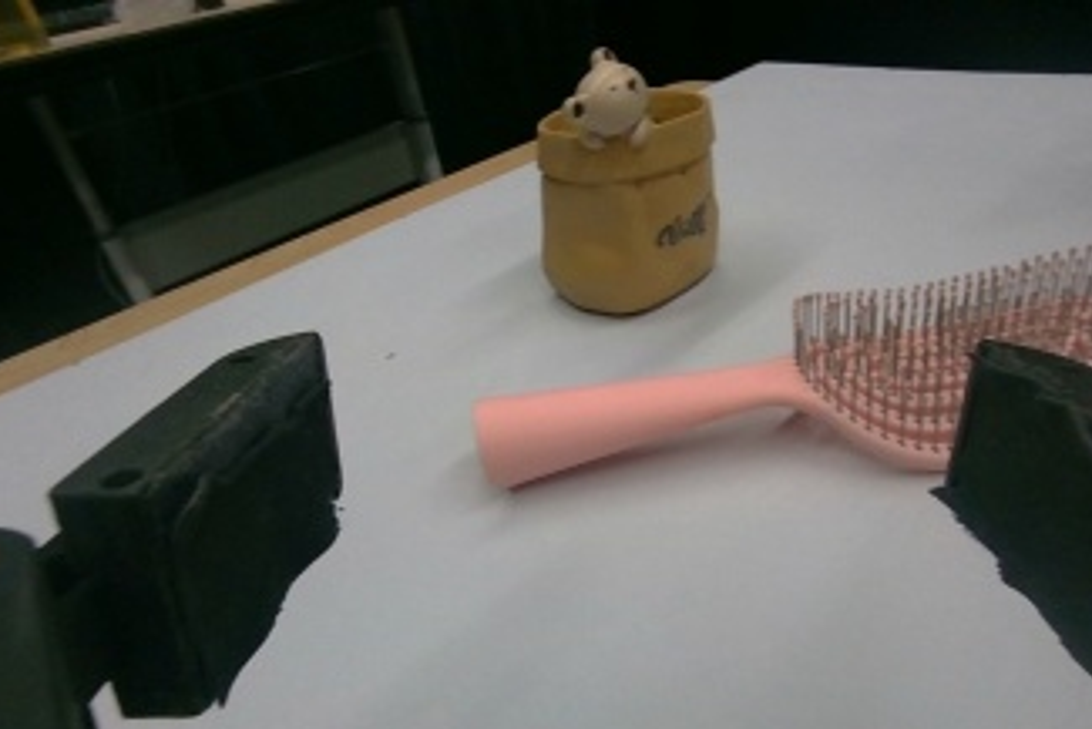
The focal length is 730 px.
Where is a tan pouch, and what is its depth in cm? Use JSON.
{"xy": [630, 196], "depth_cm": 29.4}
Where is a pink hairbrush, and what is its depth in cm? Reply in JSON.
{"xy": [851, 388], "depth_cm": 23.0}
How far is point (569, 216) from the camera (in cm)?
30.8
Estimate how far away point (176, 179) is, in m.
1.526
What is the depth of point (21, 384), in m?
0.386
